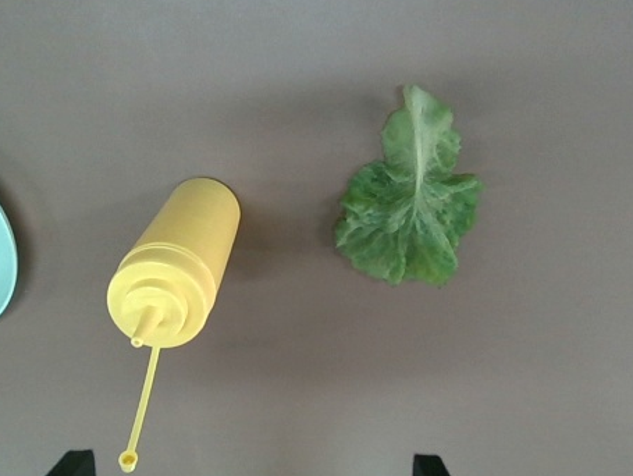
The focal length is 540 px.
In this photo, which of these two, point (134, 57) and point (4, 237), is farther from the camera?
point (4, 237)

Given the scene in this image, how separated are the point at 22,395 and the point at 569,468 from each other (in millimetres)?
600

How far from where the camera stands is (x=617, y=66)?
1.405 feet

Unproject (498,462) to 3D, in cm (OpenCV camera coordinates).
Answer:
(20.1, 24.9, 58.7)

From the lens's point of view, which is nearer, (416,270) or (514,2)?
(514,2)

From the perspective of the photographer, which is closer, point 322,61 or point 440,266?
point 322,61

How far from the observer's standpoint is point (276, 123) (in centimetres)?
44.2

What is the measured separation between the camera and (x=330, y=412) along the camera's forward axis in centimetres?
55.7

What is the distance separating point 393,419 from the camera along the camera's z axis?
0.562 m

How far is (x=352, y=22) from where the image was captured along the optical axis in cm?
41.4

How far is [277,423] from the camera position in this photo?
0.562 meters

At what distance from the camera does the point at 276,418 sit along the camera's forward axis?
56.0 cm

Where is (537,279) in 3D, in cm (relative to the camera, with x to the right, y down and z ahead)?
(20.3, 3.8, 50.0)

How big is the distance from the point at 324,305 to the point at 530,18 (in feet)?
0.945

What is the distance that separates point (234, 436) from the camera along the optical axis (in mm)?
569

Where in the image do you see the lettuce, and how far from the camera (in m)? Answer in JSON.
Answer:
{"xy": [409, 198], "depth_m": 0.450}

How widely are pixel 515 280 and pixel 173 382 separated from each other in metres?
0.350

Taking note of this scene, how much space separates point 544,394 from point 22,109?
1.820 ft
